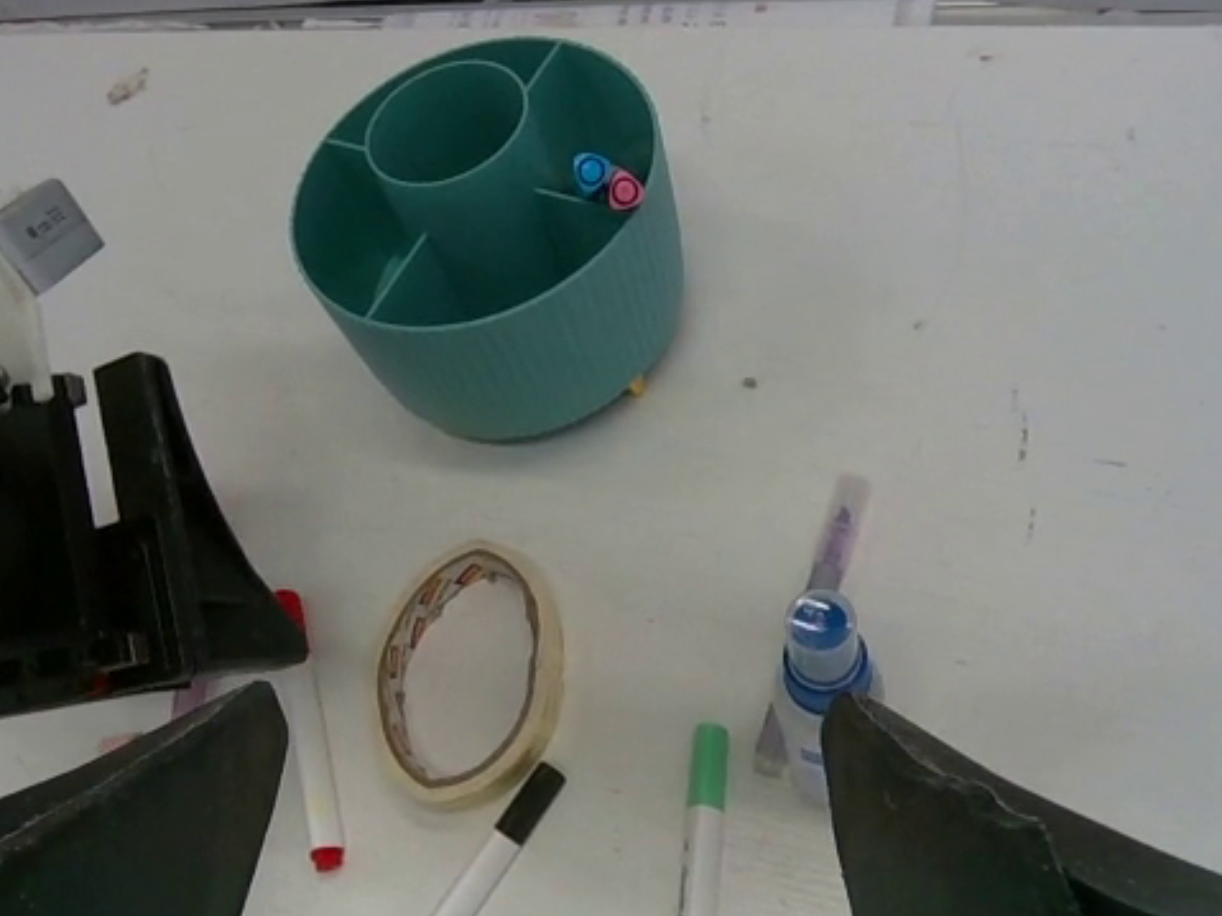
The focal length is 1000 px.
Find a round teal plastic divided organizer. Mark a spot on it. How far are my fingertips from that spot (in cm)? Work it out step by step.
Where the fingertips would meet: at (550, 715), depth ≈ 14.9 cm
Round teal plastic divided organizer: at (493, 289), depth ≈ 39.8 cm
Ahead = object depth − fingertip depth = 39.8 − 14.9 = 24.9 cm
Right of the fingertips ≈ -3.3 cm
Down from the fingertips ≈ -14.2 cm
Total distance = √(ahead² + right² + down²) = √(24.9² + (-3.3)² + (-14.2)²) = 28.9 cm
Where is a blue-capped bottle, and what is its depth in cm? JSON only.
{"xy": [827, 654], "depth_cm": 24.1}
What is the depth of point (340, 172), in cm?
41.3
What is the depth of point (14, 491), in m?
0.282
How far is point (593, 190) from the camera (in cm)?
33.8
